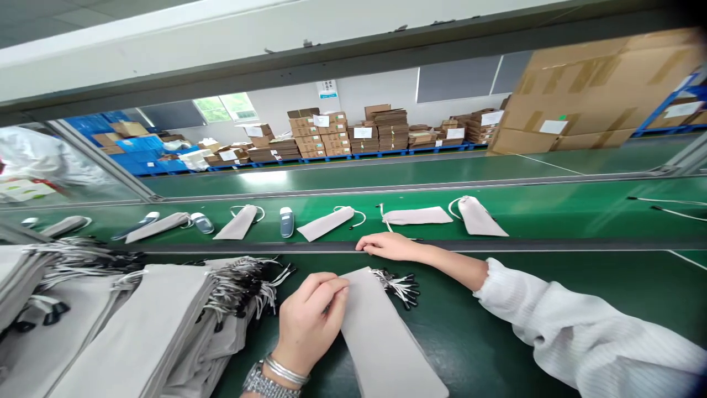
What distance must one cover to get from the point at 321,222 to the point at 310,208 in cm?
15.7

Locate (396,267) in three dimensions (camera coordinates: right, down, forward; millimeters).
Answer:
(96, 181, 354)

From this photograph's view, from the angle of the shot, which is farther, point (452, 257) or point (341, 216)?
point (341, 216)

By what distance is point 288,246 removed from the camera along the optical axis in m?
0.459

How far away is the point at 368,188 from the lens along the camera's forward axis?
0.849 m

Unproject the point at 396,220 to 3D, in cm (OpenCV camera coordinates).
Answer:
(12.8, 7.2, 47.8)

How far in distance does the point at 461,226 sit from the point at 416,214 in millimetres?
115

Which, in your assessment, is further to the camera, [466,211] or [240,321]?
[466,211]

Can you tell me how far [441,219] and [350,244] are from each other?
25.7 centimetres

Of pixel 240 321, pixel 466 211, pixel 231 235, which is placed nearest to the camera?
pixel 240 321

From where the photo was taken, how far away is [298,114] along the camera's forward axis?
10.109 feet

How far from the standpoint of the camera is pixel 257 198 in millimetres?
747

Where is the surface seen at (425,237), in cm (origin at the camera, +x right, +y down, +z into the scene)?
(19.0, 12.2, 43.5)

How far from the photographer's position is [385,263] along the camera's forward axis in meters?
0.365

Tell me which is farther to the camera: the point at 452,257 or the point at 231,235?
the point at 231,235

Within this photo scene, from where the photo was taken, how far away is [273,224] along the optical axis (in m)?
0.576

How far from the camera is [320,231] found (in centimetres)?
48.1

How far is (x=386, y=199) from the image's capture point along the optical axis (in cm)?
66.5

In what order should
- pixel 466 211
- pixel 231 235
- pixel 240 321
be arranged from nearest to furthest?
pixel 240 321 → pixel 466 211 → pixel 231 235

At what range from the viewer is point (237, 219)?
56.8cm

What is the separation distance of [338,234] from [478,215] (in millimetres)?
376

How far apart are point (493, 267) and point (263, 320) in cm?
39.2

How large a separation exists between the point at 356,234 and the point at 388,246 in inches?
5.72
